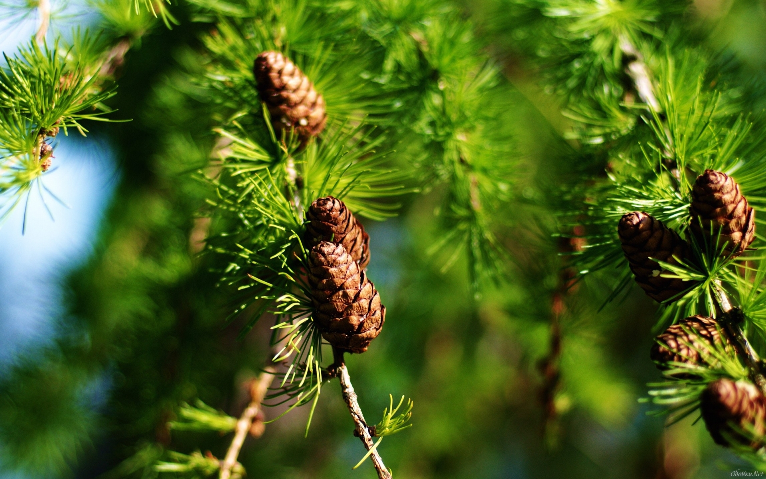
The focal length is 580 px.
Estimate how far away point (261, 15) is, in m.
0.23
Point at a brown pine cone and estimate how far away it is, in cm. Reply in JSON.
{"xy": [343, 299], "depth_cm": 15.1}
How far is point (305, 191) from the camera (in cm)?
17.8
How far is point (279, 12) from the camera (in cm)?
21.4
